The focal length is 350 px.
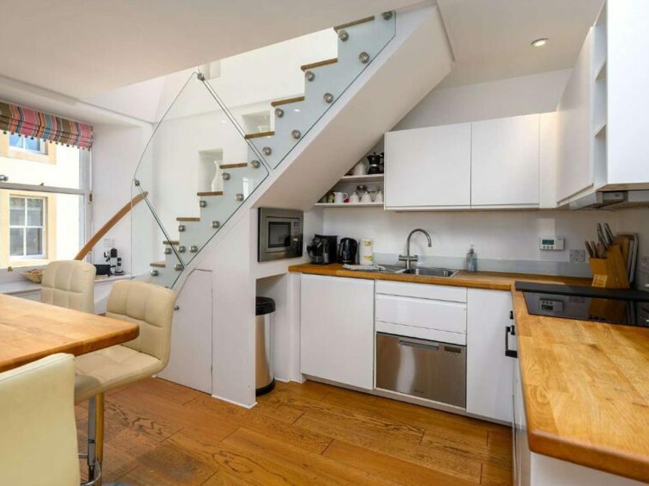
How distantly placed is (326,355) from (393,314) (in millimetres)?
653

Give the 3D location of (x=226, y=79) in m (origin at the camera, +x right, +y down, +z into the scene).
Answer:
(-0.72, -1.20, 2.57)

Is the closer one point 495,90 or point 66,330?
point 66,330

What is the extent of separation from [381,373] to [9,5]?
317 centimetres

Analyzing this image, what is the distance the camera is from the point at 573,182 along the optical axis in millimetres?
1706

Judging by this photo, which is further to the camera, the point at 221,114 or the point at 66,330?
the point at 221,114

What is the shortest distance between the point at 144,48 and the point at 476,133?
92.8 inches

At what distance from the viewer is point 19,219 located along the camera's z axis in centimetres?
346

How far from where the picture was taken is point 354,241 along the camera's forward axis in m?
3.22

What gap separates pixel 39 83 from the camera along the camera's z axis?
2.87 m

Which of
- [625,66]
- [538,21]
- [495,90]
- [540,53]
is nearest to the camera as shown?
[625,66]

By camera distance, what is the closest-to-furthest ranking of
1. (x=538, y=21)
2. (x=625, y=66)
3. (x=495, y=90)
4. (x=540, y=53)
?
(x=625, y=66) < (x=538, y=21) < (x=540, y=53) < (x=495, y=90)

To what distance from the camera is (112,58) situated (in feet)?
8.01

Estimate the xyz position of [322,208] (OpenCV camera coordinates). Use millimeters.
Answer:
(-27, -337, 3422)

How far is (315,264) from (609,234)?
6.72 ft

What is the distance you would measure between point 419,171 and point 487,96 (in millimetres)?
882

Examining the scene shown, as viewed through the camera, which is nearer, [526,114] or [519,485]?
[519,485]

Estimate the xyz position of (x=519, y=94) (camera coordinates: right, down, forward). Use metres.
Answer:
(1.51, -1.16, 2.81)

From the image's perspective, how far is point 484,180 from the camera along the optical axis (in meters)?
2.55

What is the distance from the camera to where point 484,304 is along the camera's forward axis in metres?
2.31

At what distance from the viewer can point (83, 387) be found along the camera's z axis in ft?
4.13

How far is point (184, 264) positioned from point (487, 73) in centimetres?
276

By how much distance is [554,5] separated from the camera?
190 centimetres
